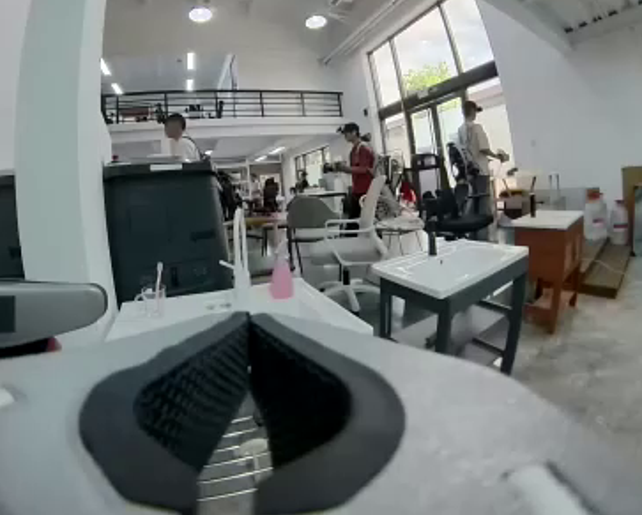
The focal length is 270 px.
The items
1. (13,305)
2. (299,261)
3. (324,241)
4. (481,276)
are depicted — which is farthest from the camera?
(299,261)

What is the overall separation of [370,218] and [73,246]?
1593mm

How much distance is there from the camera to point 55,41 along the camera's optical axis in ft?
1.17

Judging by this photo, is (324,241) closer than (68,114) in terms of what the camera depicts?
No

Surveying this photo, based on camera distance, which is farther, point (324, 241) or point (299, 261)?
point (299, 261)

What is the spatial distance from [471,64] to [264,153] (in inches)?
212.39

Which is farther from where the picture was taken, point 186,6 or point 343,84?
point 343,84

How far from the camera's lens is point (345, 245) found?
185.1 centimetres

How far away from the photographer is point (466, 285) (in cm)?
105.2

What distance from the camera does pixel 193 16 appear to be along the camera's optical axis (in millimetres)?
3682

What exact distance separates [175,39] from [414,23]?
5.58m

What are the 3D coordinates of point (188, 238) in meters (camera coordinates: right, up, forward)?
(-0.544, 0.063, 1.024)

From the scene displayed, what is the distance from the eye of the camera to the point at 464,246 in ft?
4.94

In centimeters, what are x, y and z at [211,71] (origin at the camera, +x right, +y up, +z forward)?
(-256.4, 457.9, 516.4)

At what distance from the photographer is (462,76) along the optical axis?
436.6cm

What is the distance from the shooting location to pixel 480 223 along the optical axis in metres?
2.24

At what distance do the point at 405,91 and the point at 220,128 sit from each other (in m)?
4.57

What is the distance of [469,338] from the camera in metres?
1.72

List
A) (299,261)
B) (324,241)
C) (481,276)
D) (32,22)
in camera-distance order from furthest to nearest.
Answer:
1. (299,261)
2. (324,241)
3. (481,276)
4. (32,22)

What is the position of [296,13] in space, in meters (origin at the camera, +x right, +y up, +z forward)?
(-0.253, 6.088, 5.028)

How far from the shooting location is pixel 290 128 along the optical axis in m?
6.36

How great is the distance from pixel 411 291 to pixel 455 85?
5333 mm

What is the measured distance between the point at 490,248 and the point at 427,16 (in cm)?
588.0
